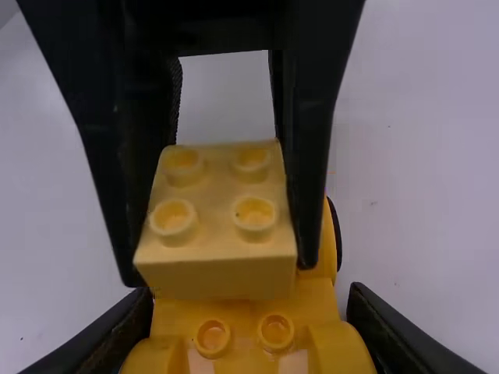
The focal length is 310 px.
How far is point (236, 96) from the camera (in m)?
0.18
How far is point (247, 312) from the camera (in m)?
0.08
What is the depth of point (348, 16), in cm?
5.5
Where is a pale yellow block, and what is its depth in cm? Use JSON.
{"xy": [218, 273], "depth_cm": 6.7}
